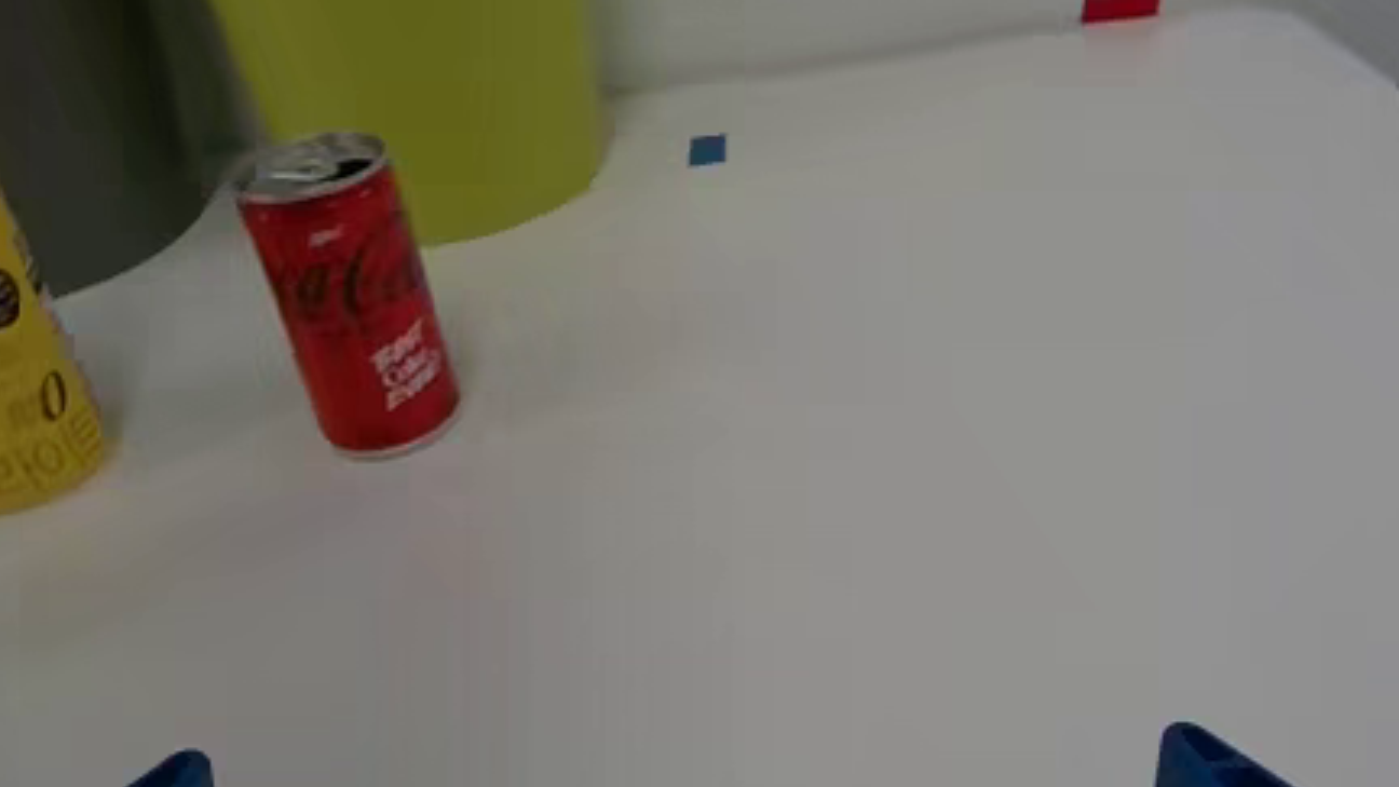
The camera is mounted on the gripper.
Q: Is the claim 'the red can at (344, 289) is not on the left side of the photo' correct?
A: no
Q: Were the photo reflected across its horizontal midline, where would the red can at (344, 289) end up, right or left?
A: left
